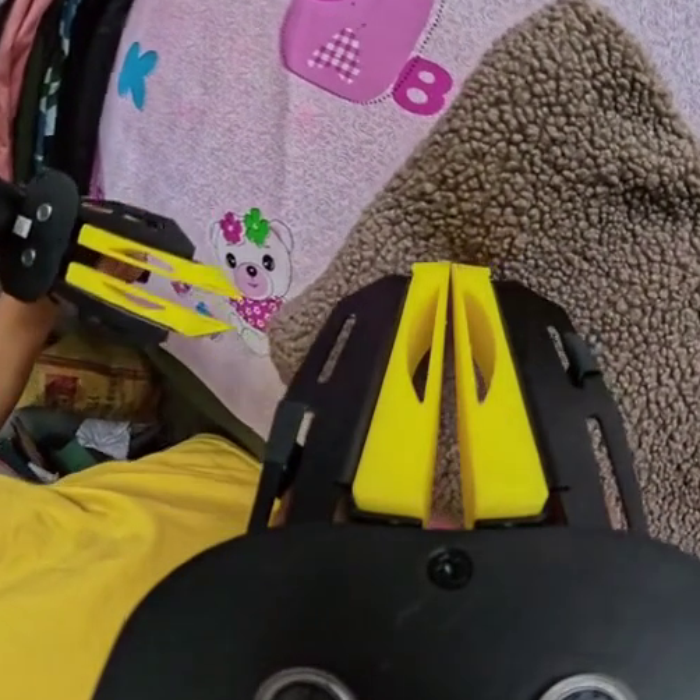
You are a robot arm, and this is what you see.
- Camera-to-point x=267, y=142 range? Round it. Tell me briefly.
- Point x=267, y=142 lies at roughly 33 centimetres from the camera.
- Looking at this photo, would you say point x=124, y=176 is nearer to the camera than point x=283, y=218? True or false?
- false
- Which one's further back, point x=536, y=536 or point x=425, y=53? Tell me briefly.
- Comparing how far point x=536, y=536 and point x=425, y=53 are from the camera, the farther is point x=425, y=53.
- Is it more than 4 centimetres from the camera to point x=370, y=564? True or false?
- true
- I want to know how far point x=204, y=31 is from the camera. Round it. Tell me briefly.
- The camera is separated from point x=204, y=31 by 32 centimetres.
